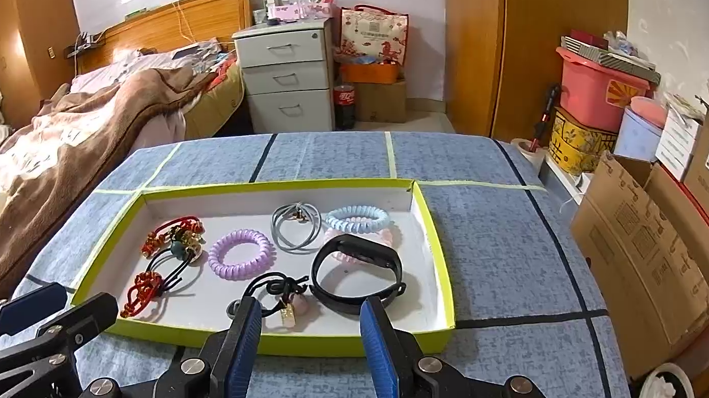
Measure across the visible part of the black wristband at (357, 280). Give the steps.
True span ≈ 5.4 cm
Edges: (348, 314), (369, 239)
Span in the image = √((369 - 348)² + (314 - 239)²) = 78 px
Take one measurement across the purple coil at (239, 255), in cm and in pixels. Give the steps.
True span ≈ 5.4 cm
Edges: (211, 270), (270, 240)
Span in the image = √((270 - 211)² + (270 - 240)²) = 66 px
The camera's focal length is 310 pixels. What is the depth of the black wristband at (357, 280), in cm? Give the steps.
Depth = focal length × true span / span in the image = 310 × 5.4 / 78 = 21.5 cm
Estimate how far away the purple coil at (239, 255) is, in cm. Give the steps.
Depth = focal length × true span / span in the image = 310 × 5.4 / 66 = 25.4 cm
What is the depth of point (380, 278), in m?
0.228
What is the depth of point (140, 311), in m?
0.214
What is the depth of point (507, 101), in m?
0.823
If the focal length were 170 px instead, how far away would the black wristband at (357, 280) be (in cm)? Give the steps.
Depth = focal length × true span / span in the image = 170 × 5.4 / 78 = 11.8 cm
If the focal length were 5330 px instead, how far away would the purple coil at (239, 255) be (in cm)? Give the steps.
Depth = focal length × true span / span in the image = 5330 × 5.4 / 66 = 436.1 cm
